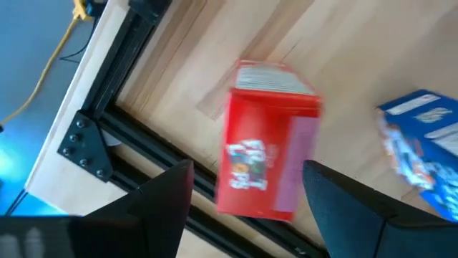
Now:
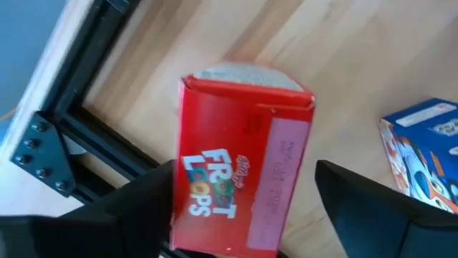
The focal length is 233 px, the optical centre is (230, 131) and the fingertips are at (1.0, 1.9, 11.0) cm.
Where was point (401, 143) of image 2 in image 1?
[391, 129]
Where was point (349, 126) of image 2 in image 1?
[349, 115]
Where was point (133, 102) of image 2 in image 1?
[160, 99]
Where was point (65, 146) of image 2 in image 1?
[103, 139]
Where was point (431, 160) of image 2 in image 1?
[414, 143]
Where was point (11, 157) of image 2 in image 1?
[58, 149]
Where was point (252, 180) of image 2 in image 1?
[279, 162]
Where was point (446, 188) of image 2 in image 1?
[426, 166]
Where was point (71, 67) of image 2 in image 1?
[108, 72]
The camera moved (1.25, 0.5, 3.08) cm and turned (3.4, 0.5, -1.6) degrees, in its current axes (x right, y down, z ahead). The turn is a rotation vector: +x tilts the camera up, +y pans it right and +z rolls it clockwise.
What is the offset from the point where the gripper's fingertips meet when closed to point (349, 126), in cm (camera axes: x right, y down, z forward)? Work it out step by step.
Same point in image 1: (349, 115)
Lens distortion: small
Without the rotation = (349, 115) rotated by (-3.4, -0.5, 1.6) degrees = (346, 132)
Shift in y = 132 - 126 = 6 px, too small to triangulate
Depth ≈ 18.7 cm
Right of the camera = (x - centre x) × depth / focal length = (349 - 230) × 18.7 / 233 = 9.6 cm
Down from the camera = (y - centre y) × depth / focal length = (126 - 131) × 18.7 / 233 = -0.4 cm
From the fingertips = (right, down, depth) - fingertips = (9.6, -0.4, 18.7) - (1.0, 1.9, 11.0) = (8.6, -2.3, 7.7) cm
Would closing now pinch that exact spot? no
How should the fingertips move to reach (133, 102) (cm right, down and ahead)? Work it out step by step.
Same point in image 1: (160, 99)
Lens distortion: small
Without the rotation = (160, 99) rotated by (-3.4, -0.5, 1.6) degrees = (159, 111)
Shift in x = 159 - 133 = 26 px
Pixels from centre = 159 - 230 = -71 px
Depth = (focal length × move right - pixels from centre × move ahead) / shift = (233 × 1.25 - (-71) × 3.08) / 26 = (291.25 - (-218.68)) / 26 = 509.93 / 26 = 19.6 cm
Right of the camera = (x - centre x) × depth / focal length = (133 - 230) × 19.6 / 233 = -8.2 cm
Down from the camera = (y - centre y) × depth / focal length = (102 - 131) × 19.6 / 233 = -2.4 cm
From the fingertips = (right, down, depth) - fingertips = (-8.2, -2.4, 19.6) - (1.0, 1.9, 11.0) = (-9.2, -4.3, 8.6) cm
Would closing now pinch that exact spot? no
